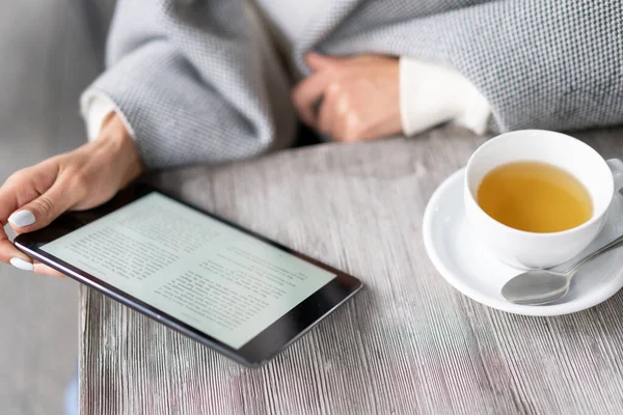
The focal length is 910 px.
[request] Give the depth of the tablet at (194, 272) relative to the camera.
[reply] 21 inches
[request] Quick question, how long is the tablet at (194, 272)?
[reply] 8 inches
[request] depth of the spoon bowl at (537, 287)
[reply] 20 inches
